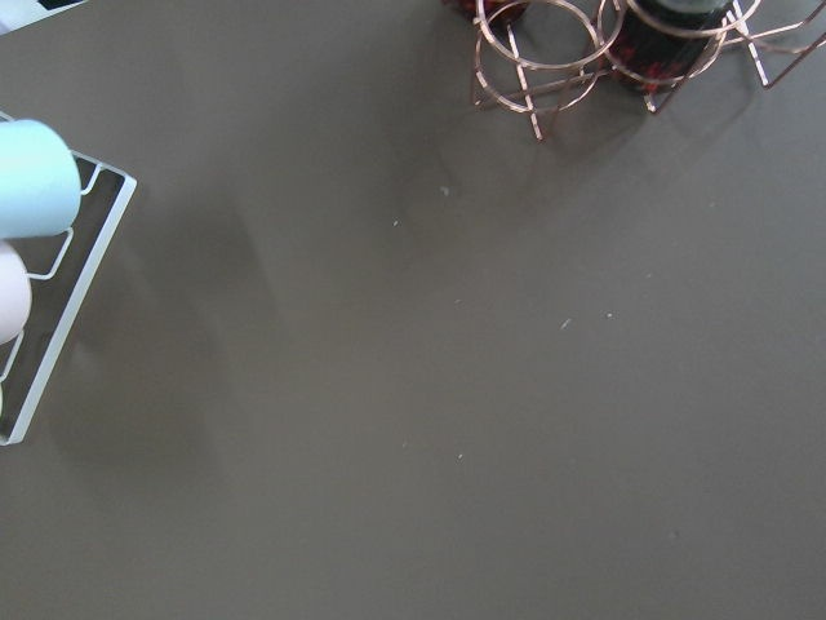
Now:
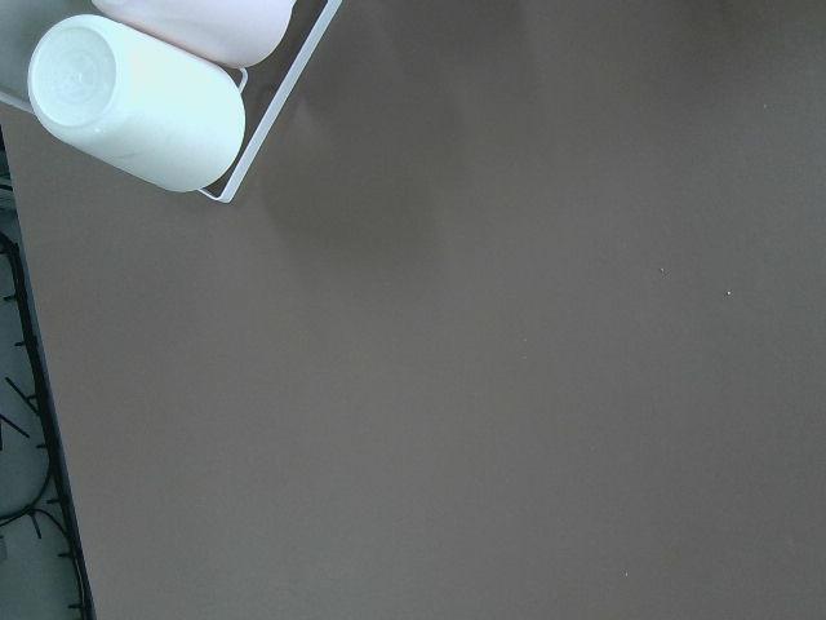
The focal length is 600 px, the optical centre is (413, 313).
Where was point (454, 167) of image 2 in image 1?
[218, 382]
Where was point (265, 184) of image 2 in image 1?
[52, 419]
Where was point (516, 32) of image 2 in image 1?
[255, 264]
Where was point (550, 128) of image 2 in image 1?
[293, 339]
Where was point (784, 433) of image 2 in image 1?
[525, 570]
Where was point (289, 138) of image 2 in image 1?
[70, 376]
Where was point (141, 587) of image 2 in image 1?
out of view
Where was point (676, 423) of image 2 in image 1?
[438, 577]
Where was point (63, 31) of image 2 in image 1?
out of view
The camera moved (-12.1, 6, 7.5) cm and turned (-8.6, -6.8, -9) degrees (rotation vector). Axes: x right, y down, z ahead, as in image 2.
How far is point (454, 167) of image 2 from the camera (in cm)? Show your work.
Same point in image 1: (218, 382)
Lens distortion: small
With the camera's turn undone = (218, 382) rotated by (8.6, 6.8, 9) degrees = (293, 266)
Parallax in x = 293 - 454 = -161 px
Pixels from centre = 293 - 413 = -120 px
Depth = (focal length * move right - pixels from centre * move ahead) / parallax = (600 * (-12.1) - (-120) * 7.5) / (-161) = (-7260 - (-900)) / (-161) = -6360 / (-161) = 39.5 cm
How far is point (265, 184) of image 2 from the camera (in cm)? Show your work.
Same point in image 1: (52, 419)
Lens distortion: small
With the camera's turn undone = (52, 419) rotated by (8.6, 6.8, 9) degrees = (141, 276)
Parallax in x = 141 - 265 = -124 px
Pixels from centre = 141 - 413 = -272 px
Depth = (focal length * move right - pixels from centre * move ahead) / parallax = (600 * (-12.1) - (-272) * 7.5) / (-124) = (-7260 - (-2040)) / (-124) = -5220 / (-124) = 42.1 cm
